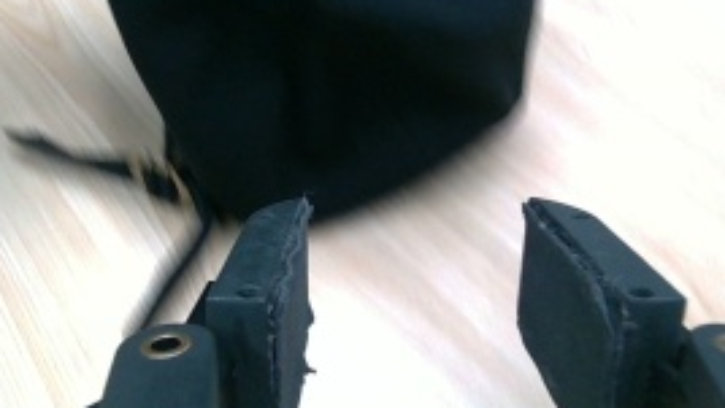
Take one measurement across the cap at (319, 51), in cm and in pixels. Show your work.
Actual size ~ 14.9 cm
Edge pixels: (131, 51), (526, 51)
Apparent size = 526 - 131 = 395 px
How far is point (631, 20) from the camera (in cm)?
36.0
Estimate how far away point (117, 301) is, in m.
0.21
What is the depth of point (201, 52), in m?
0.19
